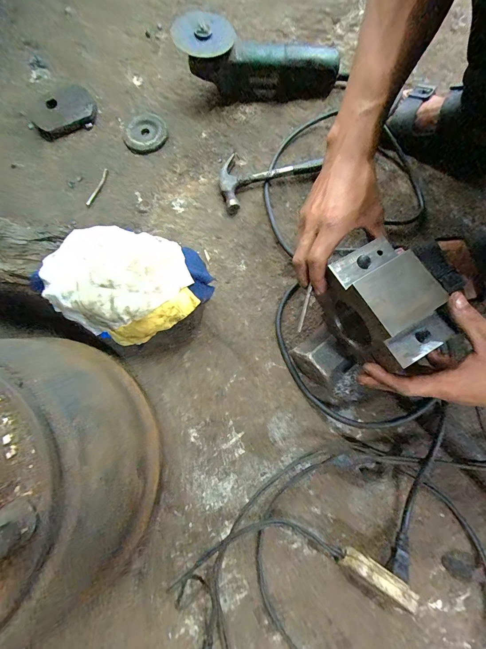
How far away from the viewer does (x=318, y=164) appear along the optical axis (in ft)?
1.750

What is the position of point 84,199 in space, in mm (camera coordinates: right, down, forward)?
(-275, -215, 522)

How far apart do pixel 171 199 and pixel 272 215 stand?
18.1 cm

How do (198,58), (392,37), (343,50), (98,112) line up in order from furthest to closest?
(343,50), (98,112), (198,58), (392,37)

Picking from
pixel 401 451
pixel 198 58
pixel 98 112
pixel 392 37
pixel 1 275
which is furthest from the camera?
pixel 98 112

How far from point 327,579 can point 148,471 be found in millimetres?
270

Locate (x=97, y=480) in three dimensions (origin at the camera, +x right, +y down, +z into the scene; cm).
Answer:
(-14.1, 15.1, 29.2)

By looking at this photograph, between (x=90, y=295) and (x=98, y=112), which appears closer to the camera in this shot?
(x=90, y=295)

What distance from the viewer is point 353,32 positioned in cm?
62.7

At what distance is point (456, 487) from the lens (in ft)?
1.353

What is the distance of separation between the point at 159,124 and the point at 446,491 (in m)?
0.754

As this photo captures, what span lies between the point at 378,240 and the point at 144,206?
1.307 feet

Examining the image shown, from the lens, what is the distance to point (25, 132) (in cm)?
55.1

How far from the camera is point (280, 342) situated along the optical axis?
47.0cm

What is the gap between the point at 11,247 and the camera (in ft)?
1.281

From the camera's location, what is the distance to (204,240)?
50.8 cm

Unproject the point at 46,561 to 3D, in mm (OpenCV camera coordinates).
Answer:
(-162, 195, 248)

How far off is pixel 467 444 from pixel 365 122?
0.403m

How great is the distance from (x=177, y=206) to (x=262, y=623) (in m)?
0.615

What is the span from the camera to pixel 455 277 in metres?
0.442

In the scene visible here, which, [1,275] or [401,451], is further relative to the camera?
[401,451]

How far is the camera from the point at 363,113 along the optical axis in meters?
0.310

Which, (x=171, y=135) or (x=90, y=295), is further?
(x=171, y=135)
